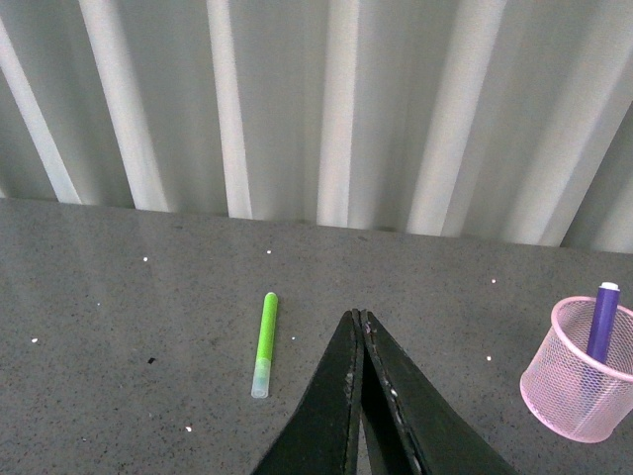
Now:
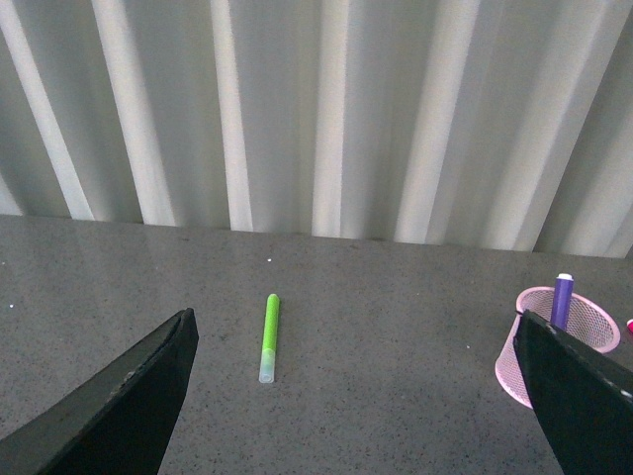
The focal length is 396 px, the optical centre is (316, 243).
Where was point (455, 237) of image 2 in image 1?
[474, 230]
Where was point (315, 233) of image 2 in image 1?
[320, 221]
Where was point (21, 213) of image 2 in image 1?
[3, 195]
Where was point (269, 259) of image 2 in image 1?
[268, 251]
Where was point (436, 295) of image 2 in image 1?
[453, 296]
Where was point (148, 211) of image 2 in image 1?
[140, 195]
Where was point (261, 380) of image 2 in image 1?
[254, 395]
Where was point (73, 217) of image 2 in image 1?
[59, 200]
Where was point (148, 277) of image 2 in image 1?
[135, 270]
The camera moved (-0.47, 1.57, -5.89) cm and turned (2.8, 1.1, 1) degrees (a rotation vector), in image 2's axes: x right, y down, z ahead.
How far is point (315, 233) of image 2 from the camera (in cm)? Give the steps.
Match in image 1: (320, 221)
Lens distortion: small
Corrected for the turn = (320, 221) rotated by (-2.8, -1.1, -1) degrees = (312, 240)
Shift in y = 240 - 233 = 7 px, too small to triangulate
Depth ≈ 70.9 cm
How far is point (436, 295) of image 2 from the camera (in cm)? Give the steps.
Match in image 1: (453, 296)
Lens distortion: small
Corrected for the turn = (453, 296) rotated by (-2.8, -1.1, -1) degrees = (447, 313)
Shift in y = 313 - 295 = 18 px
Pixels from centre = 313 - 243 = 70 px
Depth = (focal length · move down - pixels from centre · move ahead) / shift = (396 · 1.57 - 70 · (-5.89)) / 18 = (621.72 - (-412.3)) / 18 = 1034.02 / 18 = 57.4 cm
